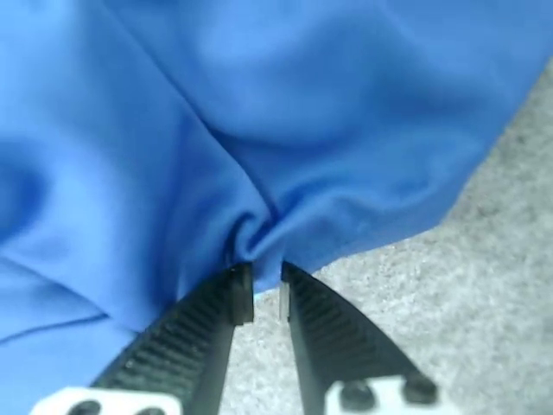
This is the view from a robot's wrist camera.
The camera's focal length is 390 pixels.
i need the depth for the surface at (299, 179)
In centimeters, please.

That's 11.0 cm.

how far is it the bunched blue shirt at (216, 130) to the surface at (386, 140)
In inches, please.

They're about 1.8 in apart.

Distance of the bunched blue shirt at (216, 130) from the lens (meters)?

About 0.099 m.

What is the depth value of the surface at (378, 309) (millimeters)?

154 mm.

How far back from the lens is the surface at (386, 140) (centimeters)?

I'd estimate 10.7 cm.

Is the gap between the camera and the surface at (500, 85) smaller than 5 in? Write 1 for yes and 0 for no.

1

